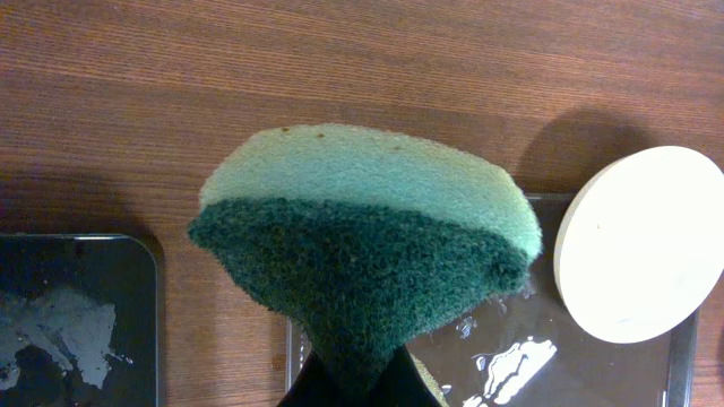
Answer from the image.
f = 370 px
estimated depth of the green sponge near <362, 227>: 6.3 centimetres
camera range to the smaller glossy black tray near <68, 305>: 26.8 centimetres
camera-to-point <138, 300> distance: 27.7 centimetres
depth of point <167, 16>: 27.0 centimetres
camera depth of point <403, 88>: 31.0 centimetres
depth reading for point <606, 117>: 35.4 centimetres
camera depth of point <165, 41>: 27.1 centimetres
